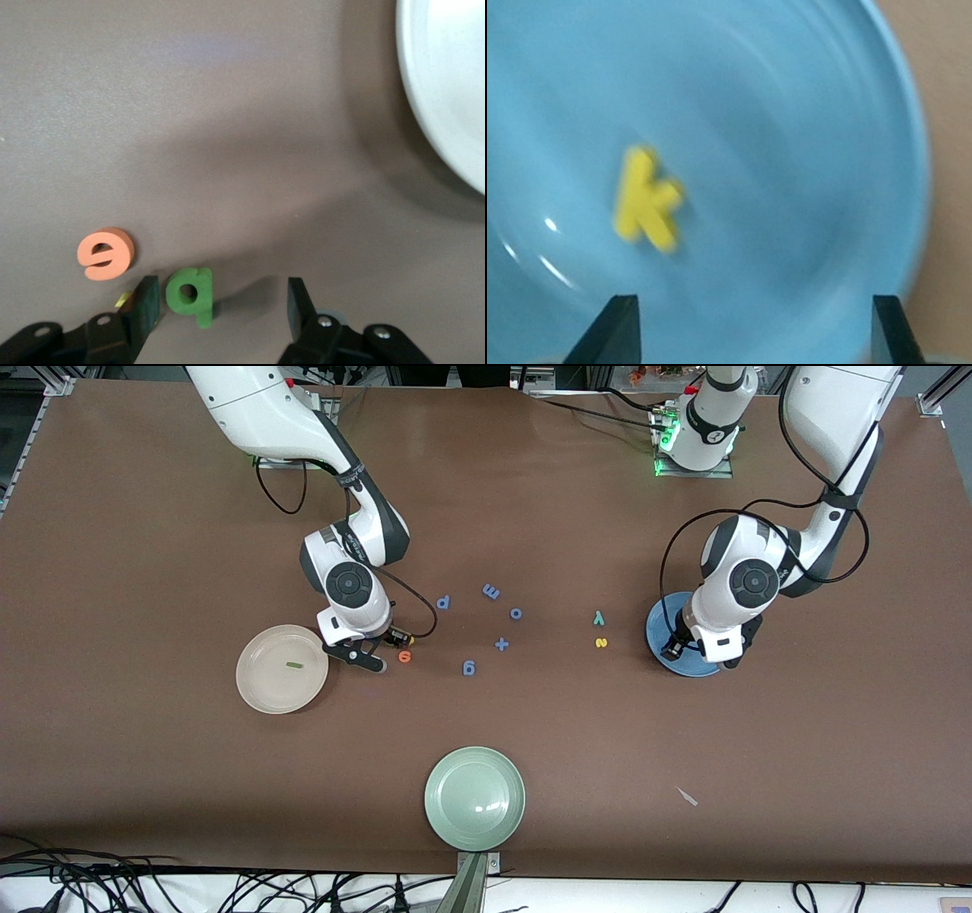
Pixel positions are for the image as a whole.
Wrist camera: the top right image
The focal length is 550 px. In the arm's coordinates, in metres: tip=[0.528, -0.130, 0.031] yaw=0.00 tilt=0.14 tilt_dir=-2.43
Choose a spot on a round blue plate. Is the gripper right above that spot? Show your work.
Round blue plate: at (503, 49)
Where the gripper would land: (771, 264)
Error right in the picture: about -0.096 m
Error up in the picture: about 0.079 m
Picture right, in the arm's axes = (cos(yaw), sin(yaw)) = (cos(0.00), sin(0.00)) = (1.000, 0.000)
Picture up, in the arm's axes = (-sin(yaw), cos(yaw)) = (0.000, 1.000)
Move = error right * picture right + error up * picture up = -0.096 * (1.000, 0.000) + 0.079 * (0.000, 1.000) = (-0.096, 0.079) m
New position = tip + move = (0.528, -0.130) + (-0.096, 0.079) = (0.432, -0.051) m
Distance to move = sqrt((-0.096)^2 + 0.079^2) = 0.124 m
Lined up (within 0.02 m)? 0.124 >= 0.02, so no
